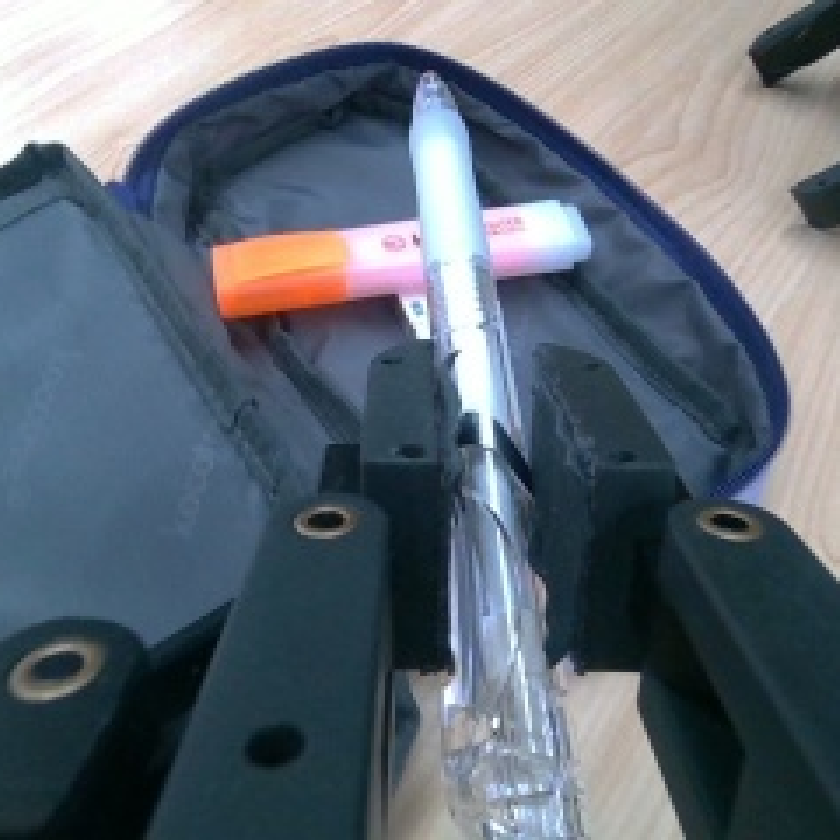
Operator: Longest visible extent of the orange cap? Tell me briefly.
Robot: Roughly 41 millimetres at its longest.
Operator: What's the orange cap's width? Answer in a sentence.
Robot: I'd estimate 23 millimetres.
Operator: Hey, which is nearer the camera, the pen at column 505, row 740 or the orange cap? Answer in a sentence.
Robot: The pen is nearer.
